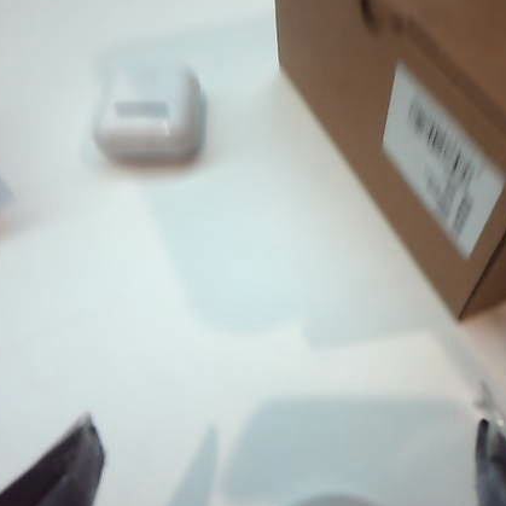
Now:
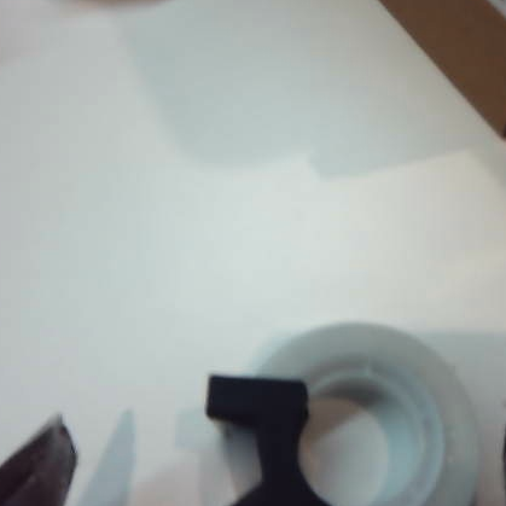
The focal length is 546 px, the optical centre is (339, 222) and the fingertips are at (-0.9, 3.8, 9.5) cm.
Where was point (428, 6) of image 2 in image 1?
[402, 212]
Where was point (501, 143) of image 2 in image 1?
[456, 325]
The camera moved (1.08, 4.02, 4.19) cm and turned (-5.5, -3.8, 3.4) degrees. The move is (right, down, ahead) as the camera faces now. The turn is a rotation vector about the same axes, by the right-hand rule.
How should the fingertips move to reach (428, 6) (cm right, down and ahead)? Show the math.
Match in image 1: (402, 212)
Lens distortion: small
Without the rotation = (402, 212) rotated by (5.5, 3.8, -3.4) degrees = (437, 154)
Disparity in y = 154 − 6 = 148 px
Pixels from centre = 154 − 222 = -68 px
Depth = (focal length × move down − pixels from centre × move ahead) / disparity = (546 × 4.02 − (-68) × 4.19) / 148 = (2194.92 − (-284.92)) / 148 = 2479.84 / 148 = 16.8 cm
Right of the camera = (x − centre x) × depth / focal length = (428 − 339) × 16.8 / 546 = 2.7 cm
Down from the camera = (y − centre y) × depth / focal length = (6 − 222) × 16.8 / 546 = -6.6 cm
From the fingertips = (right, down, depth) − fingertips = (2.7, -6.6, 16.8) − (-0.9, 3.8, 9.5) = (3.6, -10.4, 7.3) cm
Between the fingers? no
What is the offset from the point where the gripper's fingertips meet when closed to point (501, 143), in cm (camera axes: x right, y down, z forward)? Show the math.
Match in image 1: (456, 325)
Lens distortion: small
Without the rotation = (456, 325) rotated by (5.5, 3.8, -3.4) degrees = (497, 265)
Disparity in y = 265 − 143 = 122 px
Pixels from centre = 265 − 222 = 43 px
Depth = (focal length × move down − pixels from centre × move ahead) / disparity = (546 × 4.02 − 43 × 4.19) / 122 = (2194.92 − 180.17) / 122 = 2014.75 / 122 = 16.5 cm
Right of the camera = (x − centre x) × depth / focal length = (501 − 339) × 16.5 / 546 = 4.9 cm
Down from the camera = (y − centre y) × depth / focal length = (143 − 222) × 16.5 / 546 = -2.4 cm
From the fingertips = (right, down, depth) − fingertips = (4.9, -2.4, 16.5) − (-0.9, 3.8, 9.5) = (5.8, -6.2, 7.0) cm
Between the fingers? no
